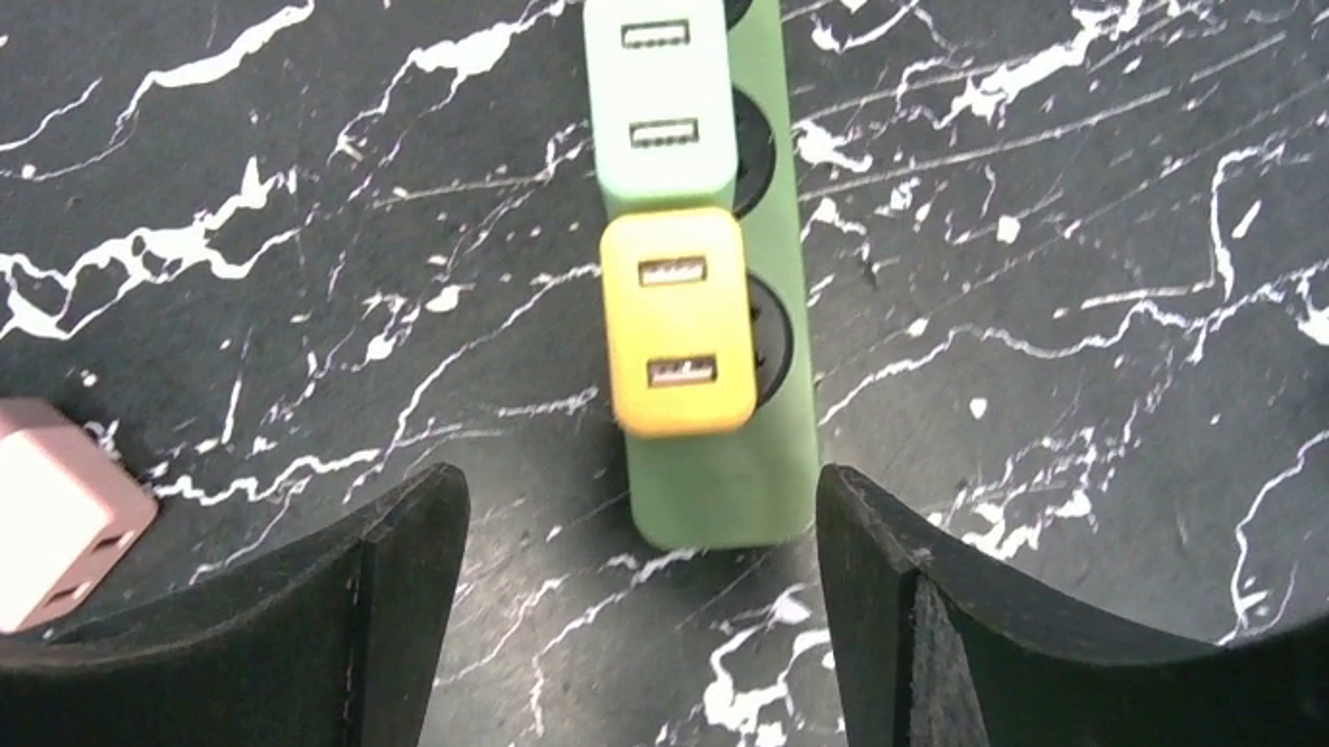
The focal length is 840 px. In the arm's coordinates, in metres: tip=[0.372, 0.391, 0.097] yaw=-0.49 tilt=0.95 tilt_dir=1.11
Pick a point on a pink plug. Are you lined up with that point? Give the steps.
Pink plug: pixel (16, 514)
Going straight down, the gripper lands at: (652, 474)
Gap right in the image ≈ -0.156 m
Gap up in the image ≈ -0.009 m
Image right, in the arm's axes = (cos(yaw), sin(yaw)) = (cos(-0.49), sin(-0.49)) = (0.882, -0.471)
Image up, in the arm's axes = (-sin(yaw), cos(yaw)) = (0.471, 0.882)
Move = gap right × image right + gap up × image up = -0.156 × (0.882, -0.471) + (-0.009) × (0.471, 0.882) = (-0.142, 0.066) m
New position = tip + move = (0.372, 0.391) + (-0.142, 0.066) = (0.230, 0.457) m
Length of the move = √((-0.142)² + 0.066²) = 0.157 m
Lined up (within 0.02 m)? 0.157 ≥ 0.02, so no
